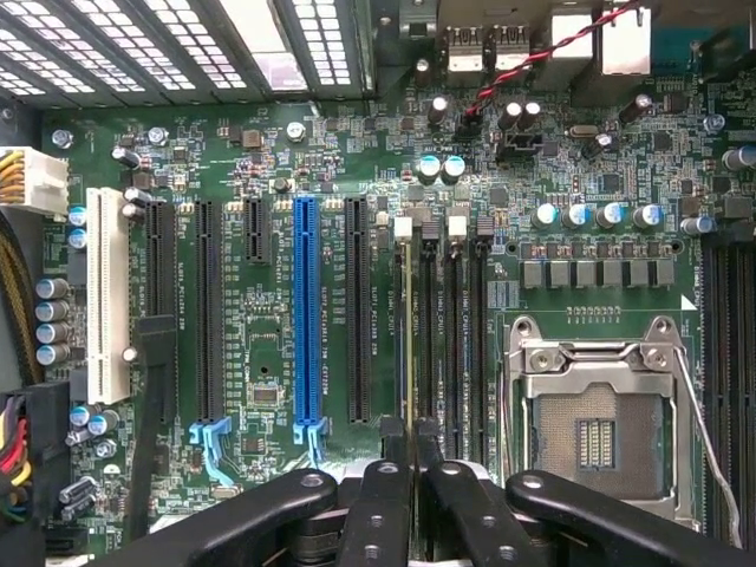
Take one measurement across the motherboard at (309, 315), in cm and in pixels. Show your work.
Real size ≈ 26.4 cm
Opposite edges: (70, 326), (705, 299)
Apparent size = √((705 − 70)² + (326 − 299)²) = 636 px
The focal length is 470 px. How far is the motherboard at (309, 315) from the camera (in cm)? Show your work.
Depth = focal length × real size ÷ apparent size = 470 × 26.4 ÷ 636 = 19.5 cm
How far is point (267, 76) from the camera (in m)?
0.174
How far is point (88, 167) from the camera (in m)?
0.196
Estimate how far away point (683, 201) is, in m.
0.185
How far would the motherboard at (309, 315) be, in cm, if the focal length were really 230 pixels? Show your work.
Depth = focal length × real size ÷ apparent size = 230 × 26.4 ÷ 636 = 9.5 cm
